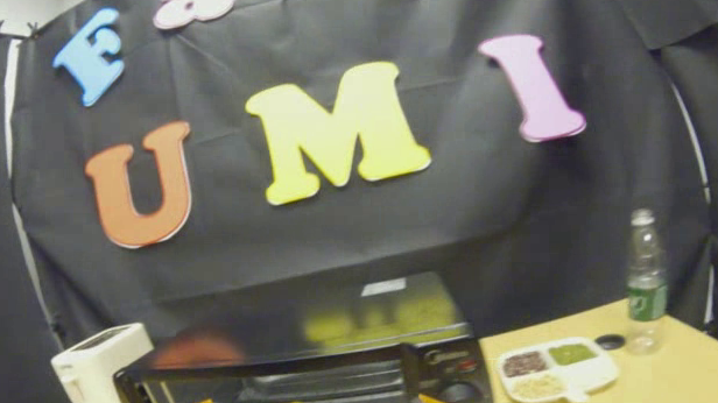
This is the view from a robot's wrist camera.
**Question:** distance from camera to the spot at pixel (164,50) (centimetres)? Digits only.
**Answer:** 84

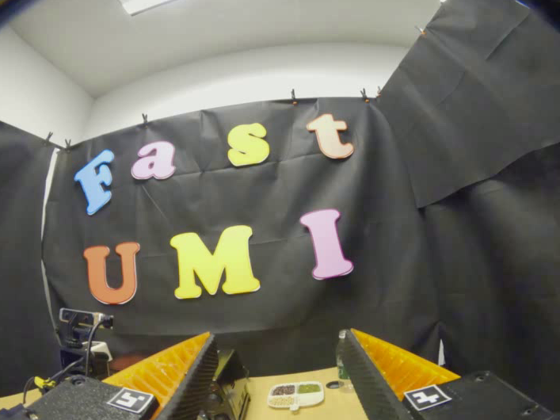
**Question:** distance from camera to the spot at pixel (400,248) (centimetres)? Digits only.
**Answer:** 96

